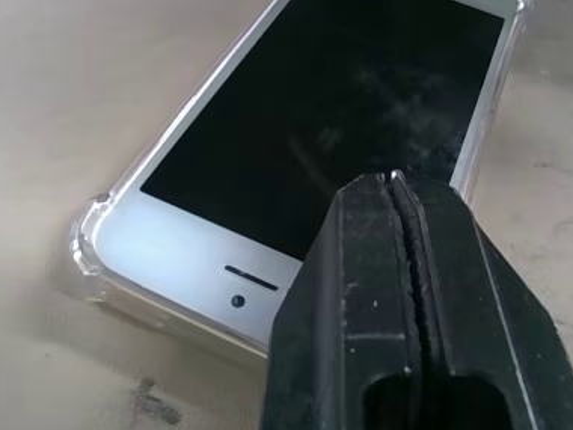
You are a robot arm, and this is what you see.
Which is the more faraway one, the spot at (130, 350) or the spot at (52, 95)? -> Probably the spot at (52, 95).
does the spot at (205, 109) sit further than 9cm away from the lens
Write 1 for yes and 0 for no. -> 1
what depth is the spot at (85, 132) at
Roughly is fine. -> 12cm.
distance from camera to the spot at (496, 150)? Roughly is fine. -> About 13cm from the camera.
I need to know: is the spot at (192, 335) nearer the camera than the spot at (499, 359) is? Write 1 for yes and 0 for no. -> 0
Length of the straight line joining the spot at (192, 335) and the spot at (499, 359)? Roughly is fine. -> Roughly 5cm.
